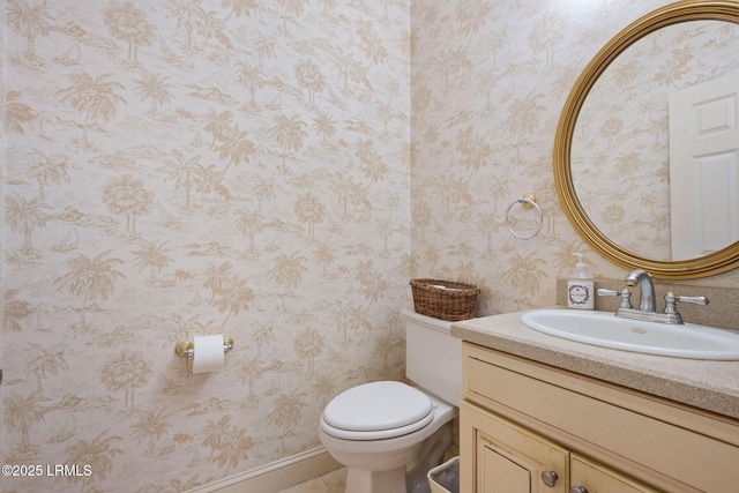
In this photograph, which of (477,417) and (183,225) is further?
(183,225)

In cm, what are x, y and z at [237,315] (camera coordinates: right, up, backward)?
(-57, -30, -139)

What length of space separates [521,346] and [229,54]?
1.55 m

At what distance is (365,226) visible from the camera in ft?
5.62

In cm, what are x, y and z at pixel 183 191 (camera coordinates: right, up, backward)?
(-74, 22, -129)

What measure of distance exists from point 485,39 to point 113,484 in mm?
2339

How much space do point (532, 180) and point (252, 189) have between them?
3.83 feet

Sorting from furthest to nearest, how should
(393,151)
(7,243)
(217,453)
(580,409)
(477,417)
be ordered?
(393,151) > (217,453) > (7,243) > (477,417) > (580,409)

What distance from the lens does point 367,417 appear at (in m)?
1.15

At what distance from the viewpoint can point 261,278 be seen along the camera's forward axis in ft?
4.73

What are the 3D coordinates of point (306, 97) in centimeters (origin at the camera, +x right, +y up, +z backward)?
(-30, 71, -155)

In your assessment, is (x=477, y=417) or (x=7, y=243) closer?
(x=477, y=417)

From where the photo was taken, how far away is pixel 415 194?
1.86 m

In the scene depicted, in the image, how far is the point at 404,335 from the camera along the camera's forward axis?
6.06 ft

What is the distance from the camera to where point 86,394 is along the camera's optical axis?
45.1 inches

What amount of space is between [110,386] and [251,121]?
1.16 m

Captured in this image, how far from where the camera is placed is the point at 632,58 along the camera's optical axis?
1.02m

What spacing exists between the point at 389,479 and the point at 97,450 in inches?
41.8

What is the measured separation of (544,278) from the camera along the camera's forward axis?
1.24 metres

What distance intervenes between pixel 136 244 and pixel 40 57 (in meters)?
0.68

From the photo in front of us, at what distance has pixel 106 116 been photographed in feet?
3.85

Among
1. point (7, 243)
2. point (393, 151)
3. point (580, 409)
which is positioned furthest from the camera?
point (393, 151)

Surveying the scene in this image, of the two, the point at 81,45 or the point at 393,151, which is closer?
the point at 81,45
